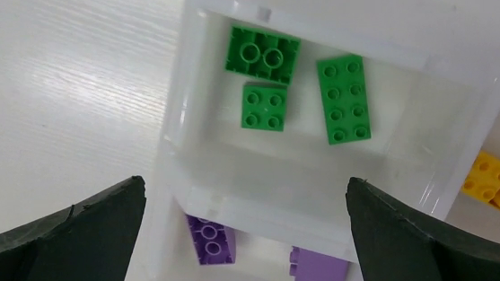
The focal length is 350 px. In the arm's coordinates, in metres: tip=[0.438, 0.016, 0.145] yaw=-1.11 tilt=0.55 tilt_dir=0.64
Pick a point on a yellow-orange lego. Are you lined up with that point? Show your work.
Yellow-orange lego: pixel (497, 181)
Where the gripper would land: (268, 116)
Error right in the image ≈ 0.163 m
Error up in the image ≈ -0.042 m
Image right, in the arm's axes = (cos(yaw), sin(yaw)) = (cos(-1.11), sin(-1.11)) = (0.445, -0.896)
Image up, in the arm's axes = (-sin(yaw), cos(yaw)) = (0.896, 0.445)
Move = error right · image right + error up · image up = 0.163 · (0.445, -0.896) + (-0.042) · (0.896, 0.445) = (0.035, -0.165) m
New position = tip + move = (0.438, 0.016) + (0.035, -0.165) = (0.473, -0.149) m
Length of the move = √(0.035² + (-0.165)²) = 0.169 m
Lined up (within 0.02 m)? 0.169 ≥ 0.02, so no
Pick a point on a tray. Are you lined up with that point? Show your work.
Tray: pixel (178, 134)
Where the gripper would land: (268, 116)
Error right in the image ≈ -0.060 m
Error up in the image ≈ -0.009 m
Image right, in the arm's axes = (cos(yaw), sin(yaw)) = (cos(-1.11), sin(-1.11)) = (0.445, -0.896)
Image up, in the arm's axes = (-sin(yaw), cos(yaw)) = (0.896, 0.445)
Move = error right · image right + error up · image up = -0.060 · (0.445, -0.896) + (-0.009) · (0.896, 0.445) = (-0.035, 0.050) m
New position = tip + move = (0.438, 0.016) + (-0.035, 0.050) = (0.403, 0.066) m
Length of the move = √((-0.035)² + 0.050²) = 0.061 m
Lined up (within 0.02 m)? 0.061 ≥ 0.02, so no
